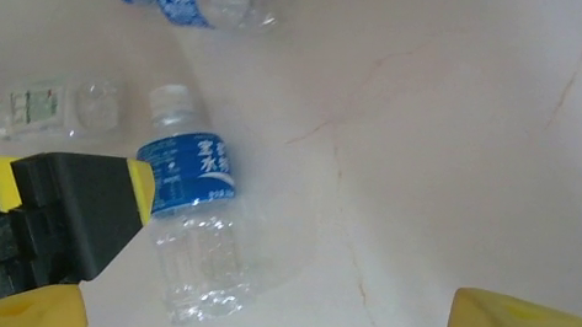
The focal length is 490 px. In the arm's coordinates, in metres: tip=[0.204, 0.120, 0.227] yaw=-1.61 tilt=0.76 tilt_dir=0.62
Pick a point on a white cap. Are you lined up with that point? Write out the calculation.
White cap: at (171, 100)
Spot straight below the gripper: (451, 232)
Error right in the picture ~ -0.174 m
Error up in the picture ~ 0.085 m
Picture right, in the arm's axes = (cos(yaw), sin(yaw)) = (cos(-1.61), sin(-1.61)) = (-0.039, -0.999)
Picture up, in the arm's axes = (-sin(yaw), cos(yaw)) = (0.999, -0.039)
Move = error right * picture right + error up * picture up = -0.174 * (-0.039, -0.999) + 0.085 * (0.999, -0.039) = (0.092, 0.171) m
Goal = tip + move = (0.204, 0.120) + (0.092, 0.171) = (0.296, 0.291) m
Distance to move = sqrt(0.092**2 + 0.171**2) = 0.194 m
Lined up (within 0.02 m)? 0.194 >= 0.02, so no
